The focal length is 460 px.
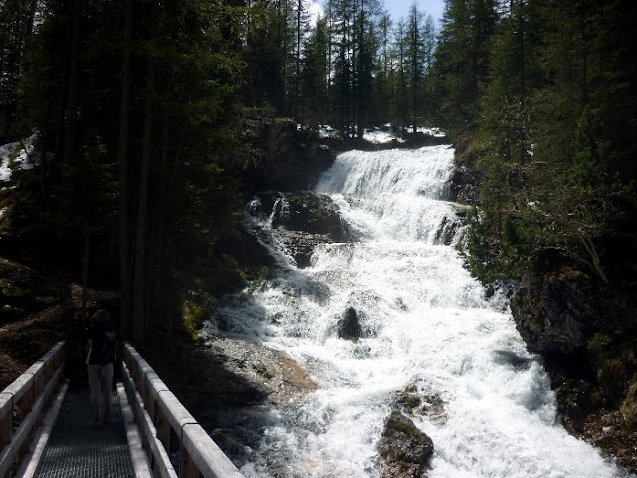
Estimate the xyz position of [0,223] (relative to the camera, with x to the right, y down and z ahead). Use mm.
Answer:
(-11641, -565, 16656)

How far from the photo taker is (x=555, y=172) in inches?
650

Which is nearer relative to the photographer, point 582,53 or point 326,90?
point 582,53

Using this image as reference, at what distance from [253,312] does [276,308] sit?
1.11m

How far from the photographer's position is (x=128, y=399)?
897cm

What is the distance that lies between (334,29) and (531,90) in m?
32.4

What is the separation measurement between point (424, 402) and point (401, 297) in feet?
27.4

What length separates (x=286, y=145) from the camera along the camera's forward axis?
38719 millimetres

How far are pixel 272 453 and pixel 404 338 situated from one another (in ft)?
27.7

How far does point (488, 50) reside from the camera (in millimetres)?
39531

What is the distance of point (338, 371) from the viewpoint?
53.2 feet

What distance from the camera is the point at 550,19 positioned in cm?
2225

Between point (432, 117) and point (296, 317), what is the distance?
128 ft

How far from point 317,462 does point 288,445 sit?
0.95m

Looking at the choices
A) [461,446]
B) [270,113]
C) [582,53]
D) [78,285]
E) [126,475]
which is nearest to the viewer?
[126,475]

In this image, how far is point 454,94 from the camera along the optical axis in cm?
4322

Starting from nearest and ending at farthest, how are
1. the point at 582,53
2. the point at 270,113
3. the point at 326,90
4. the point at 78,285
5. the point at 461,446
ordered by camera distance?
the point at 461,446, the point at 78,285, the point at 582,53, the point at 270,113, the point at 326,90

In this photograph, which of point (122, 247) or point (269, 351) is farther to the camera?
point (269, 351)

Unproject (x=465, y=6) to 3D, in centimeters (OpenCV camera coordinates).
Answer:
(1422, -2251, 4406)

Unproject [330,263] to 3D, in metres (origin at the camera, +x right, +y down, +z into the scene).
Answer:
(0.72, 1.42, 26.41)

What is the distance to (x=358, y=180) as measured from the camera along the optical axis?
127 ft

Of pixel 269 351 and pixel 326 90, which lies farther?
pixel 326 90

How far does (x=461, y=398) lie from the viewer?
13.4 meters
